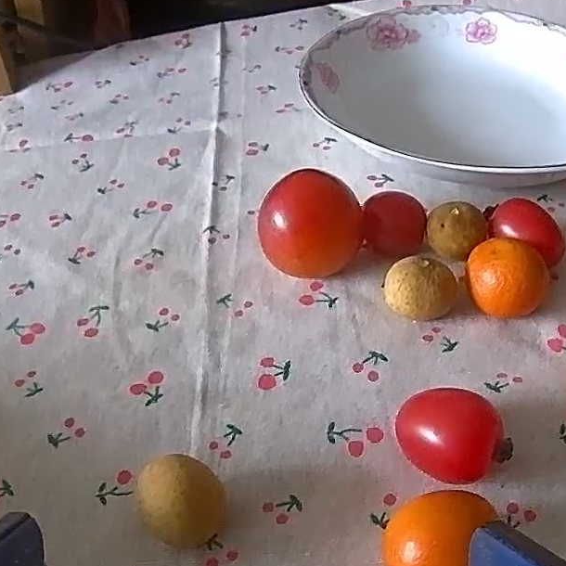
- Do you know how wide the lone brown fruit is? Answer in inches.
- 1.1 inches
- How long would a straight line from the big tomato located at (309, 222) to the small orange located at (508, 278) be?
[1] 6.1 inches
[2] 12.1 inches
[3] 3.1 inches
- [3]
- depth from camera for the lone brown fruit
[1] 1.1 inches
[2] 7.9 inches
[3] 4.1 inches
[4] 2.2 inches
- [2]
